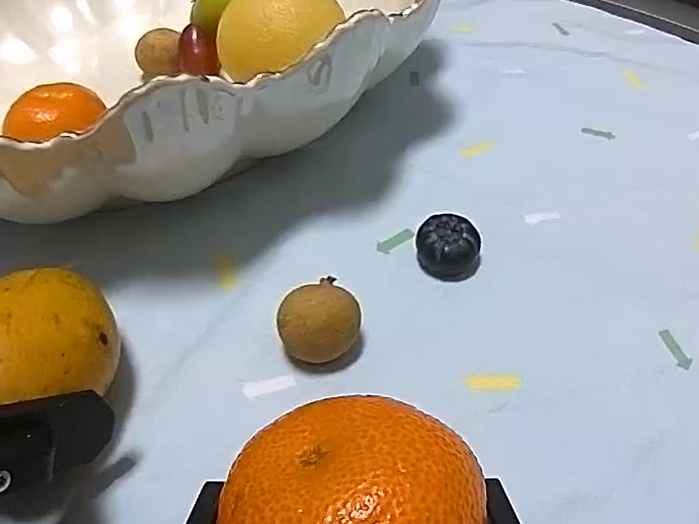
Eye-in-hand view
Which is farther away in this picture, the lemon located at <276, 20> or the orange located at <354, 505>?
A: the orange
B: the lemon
B

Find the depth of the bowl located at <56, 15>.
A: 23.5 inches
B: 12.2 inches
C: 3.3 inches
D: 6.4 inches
B

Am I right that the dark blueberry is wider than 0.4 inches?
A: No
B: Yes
B

